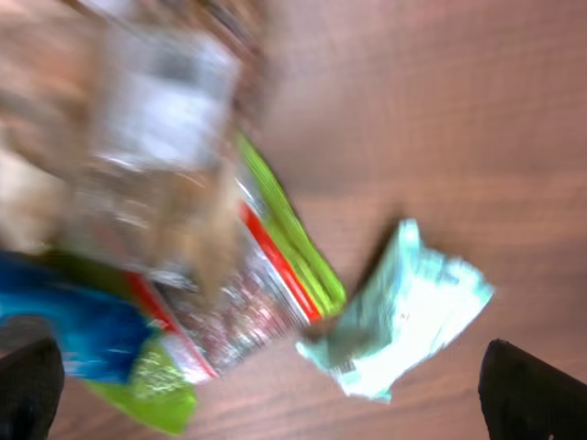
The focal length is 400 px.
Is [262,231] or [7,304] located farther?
[262,231]

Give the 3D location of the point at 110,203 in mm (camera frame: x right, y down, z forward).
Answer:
(-76, -7, 159)

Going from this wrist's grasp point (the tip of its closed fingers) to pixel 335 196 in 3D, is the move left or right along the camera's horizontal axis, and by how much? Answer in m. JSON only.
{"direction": "right", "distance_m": 0.034}

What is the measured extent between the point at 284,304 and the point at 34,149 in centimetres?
16.0

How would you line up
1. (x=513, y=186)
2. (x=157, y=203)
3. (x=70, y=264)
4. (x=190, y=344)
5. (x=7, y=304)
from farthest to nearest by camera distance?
(x=513, y=186) > (x=190, y=344) > (x=70, y=264) > (x=7, y=304) > (x=157, y=203)

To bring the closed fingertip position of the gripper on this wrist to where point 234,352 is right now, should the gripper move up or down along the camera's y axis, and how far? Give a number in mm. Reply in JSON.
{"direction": "down", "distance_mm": 48}

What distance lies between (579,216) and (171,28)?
0.952 ft

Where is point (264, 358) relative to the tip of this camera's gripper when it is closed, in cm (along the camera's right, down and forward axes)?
(-1.5, 7.0, 20.1)

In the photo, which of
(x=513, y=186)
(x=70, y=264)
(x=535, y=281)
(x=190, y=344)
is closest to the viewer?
(x=70, y=264)

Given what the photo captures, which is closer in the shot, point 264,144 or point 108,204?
point 108,204

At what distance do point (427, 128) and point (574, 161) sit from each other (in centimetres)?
10.5

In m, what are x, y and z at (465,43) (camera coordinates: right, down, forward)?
(0.098, -0.101, 0.234)

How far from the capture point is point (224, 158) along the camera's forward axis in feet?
0.515

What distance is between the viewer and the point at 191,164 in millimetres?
154

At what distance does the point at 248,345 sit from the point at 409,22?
0.690 feet

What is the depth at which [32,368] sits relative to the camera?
80mm

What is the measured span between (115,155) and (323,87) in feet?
0.429

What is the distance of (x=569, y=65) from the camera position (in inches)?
9.71

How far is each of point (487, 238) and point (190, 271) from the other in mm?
211

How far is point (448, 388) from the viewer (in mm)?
330

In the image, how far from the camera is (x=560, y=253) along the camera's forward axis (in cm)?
29.5

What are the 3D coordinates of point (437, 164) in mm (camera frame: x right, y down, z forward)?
(91, -35, 258)

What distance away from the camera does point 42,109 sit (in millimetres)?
182

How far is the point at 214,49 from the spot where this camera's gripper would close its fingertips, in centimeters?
10.5

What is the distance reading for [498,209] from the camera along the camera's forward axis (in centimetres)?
27.6

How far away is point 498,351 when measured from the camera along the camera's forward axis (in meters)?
0.087
